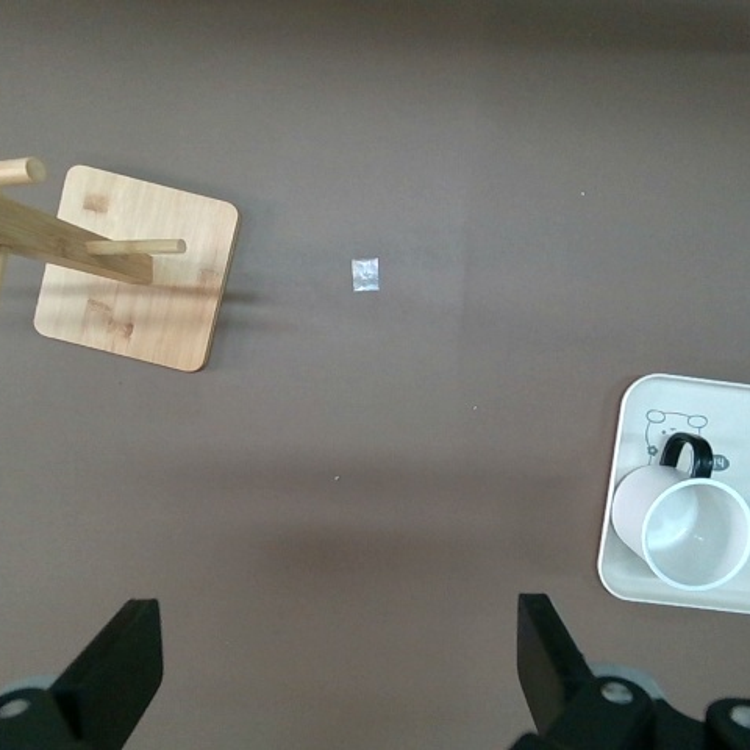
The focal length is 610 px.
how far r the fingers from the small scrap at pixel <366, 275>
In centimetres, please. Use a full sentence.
The gap from the gripper tips to the small scrap at pixel <366, 275> is around 43.2 cm.
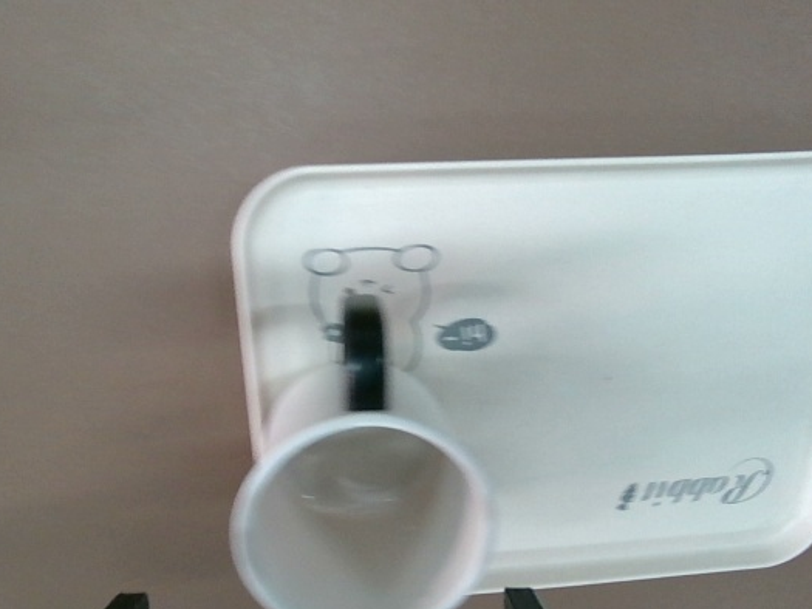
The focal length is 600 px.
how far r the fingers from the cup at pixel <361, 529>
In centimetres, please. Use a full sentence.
The gap from the gripper tips to the cup at pixel <361, 529> is around 13.5 cm.
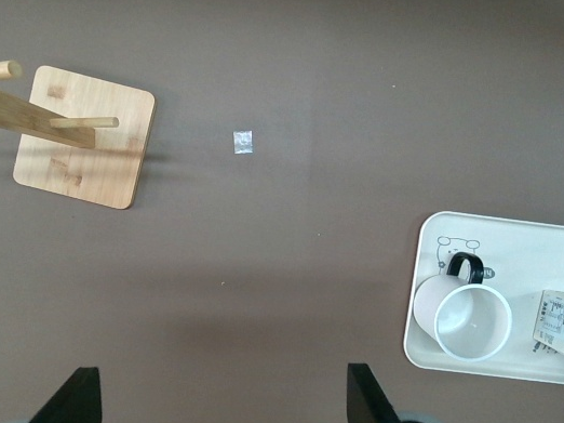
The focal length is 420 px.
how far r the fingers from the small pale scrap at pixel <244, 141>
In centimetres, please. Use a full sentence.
The gap from the gripper tips to the small pale scrap at pixel <244, 141> is around 43.1 cm.
